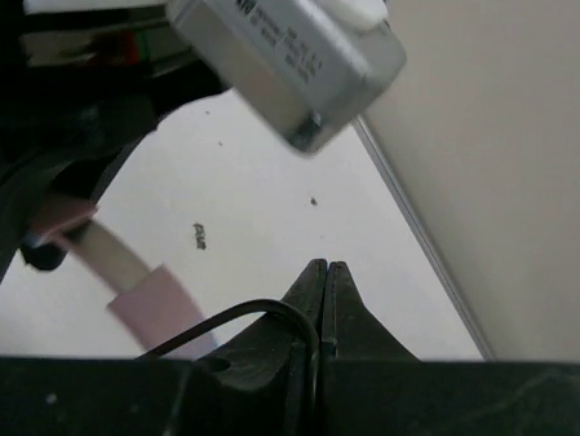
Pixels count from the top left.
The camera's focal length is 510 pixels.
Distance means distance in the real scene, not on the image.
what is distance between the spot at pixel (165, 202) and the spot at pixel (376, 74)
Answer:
Roughly 47.1 cm.
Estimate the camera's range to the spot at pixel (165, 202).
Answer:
Roughly 53.7 cm.
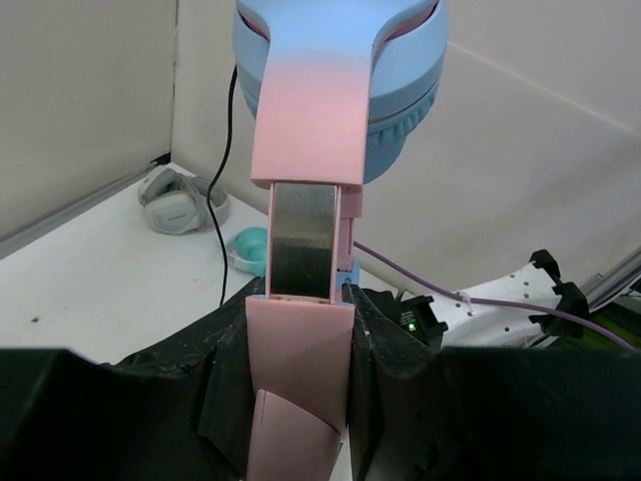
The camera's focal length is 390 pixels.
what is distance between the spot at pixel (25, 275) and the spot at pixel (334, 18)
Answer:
Roughly 82.4 cm.
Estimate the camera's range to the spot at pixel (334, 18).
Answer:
Roughly 10.7 cm.
